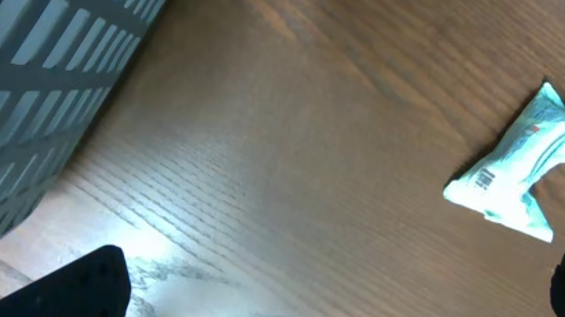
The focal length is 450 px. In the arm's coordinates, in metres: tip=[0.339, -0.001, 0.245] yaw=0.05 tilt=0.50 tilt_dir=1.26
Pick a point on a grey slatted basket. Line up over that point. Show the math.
Grey slatted basket: at (21, 31)
Going straight down, the gripper lands at: (274, 161)
Gap right in the image ≈ -0.090 m
Gap up in the image ≈ 0.060 m
Image right, in the arm's axes = (cos(yaw), sin(yaw)) = (cos(0.05), sin(0.05)) = (0.999, 0.050)
Image up, in the arm's axes = (-sin(yaw), cos(yaw)) = (-0.050, 0.999)
Move = gap right × image right + gap up × image up = -0.090 × (0.999, 0.050) + 0.060 × (-0.050, 0.999) = (-0.093, 0.055) m
Goal = tip + move = (0.339, -0.001) + (-0.093, 0.055) = (0.246, 0.054) m
Length of the move = √((-0.093)² + 0.055²) = 0.108 m
Already lined up (within 0.02 m)? 0.108 ≥ 0.02, so no
